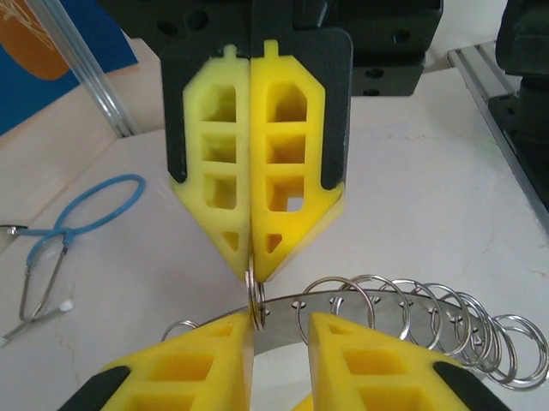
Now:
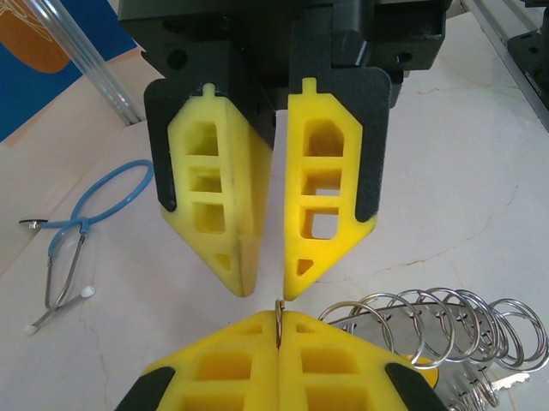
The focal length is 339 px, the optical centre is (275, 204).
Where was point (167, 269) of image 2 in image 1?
[152, 288]
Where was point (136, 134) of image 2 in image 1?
[127, 148]
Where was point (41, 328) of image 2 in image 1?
[12, 341]
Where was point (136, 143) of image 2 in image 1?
[126, 157]
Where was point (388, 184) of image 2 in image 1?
[374, 223]
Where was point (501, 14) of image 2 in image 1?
[483, 74]
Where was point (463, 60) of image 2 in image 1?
[448, 111]
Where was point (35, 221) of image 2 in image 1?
[14, 227]
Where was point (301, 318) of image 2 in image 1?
on the gripper
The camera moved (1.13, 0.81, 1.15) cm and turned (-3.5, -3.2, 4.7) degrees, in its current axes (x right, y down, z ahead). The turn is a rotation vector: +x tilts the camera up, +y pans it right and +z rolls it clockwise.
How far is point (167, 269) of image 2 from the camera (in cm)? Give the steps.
Same point in image 1: (152, 288)
Lens distortion: small
Without the rotation = (152, 288) rotated by (3.5, 3.2, -4.7) degrees = (181, 274)
Shift in x = 181 − 167 = 14 px
Pixels from centre = 181 − 275 = -94 px
Depth = (focal length × move right − pixels from centre × move ahead) ÷ shift = (339 × 1.13 − (-94) × 1.15) ÷ 14 = (383.07 − (-108.1)) ÷ 14 = 491.17 ÷ 14 = 35.1 cm
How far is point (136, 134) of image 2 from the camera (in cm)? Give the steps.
Same point in image 1: (127, 148)
Lens distortion: small
Without the rotation = (127, 148) rotated by (3.5, 3.2, -4.7) degrees = (143, 140)
Shift in x = 143 − 136 = 7 px, too small to triangulate
Depth by eye ≈ 70.7 cm
